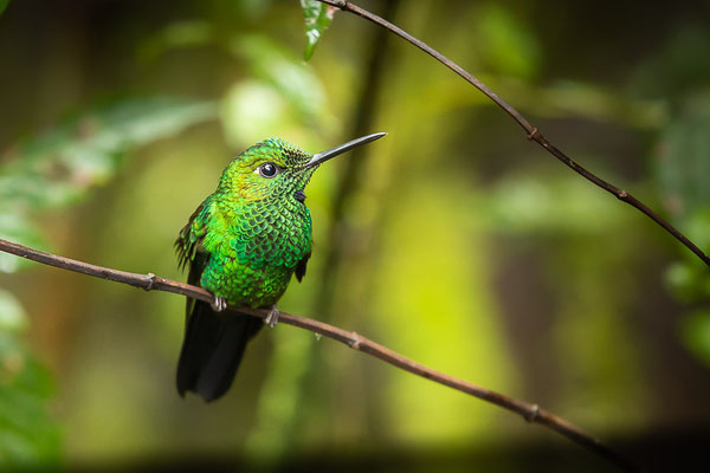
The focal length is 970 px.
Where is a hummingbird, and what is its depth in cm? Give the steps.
Location: (244, 256)
Opposite edges: (182, 395), (291, 144)
Span in pixels = √((291 − 182)² + (395 − 144)²) = 274 px
Real span ≈ 7.2 cm
Depth = focal length × real span / span in pixels = 970 × 7.2 / 274 = 25.5 cm
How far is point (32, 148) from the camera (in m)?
0.350
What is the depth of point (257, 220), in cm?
24.7
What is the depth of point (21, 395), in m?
0.329
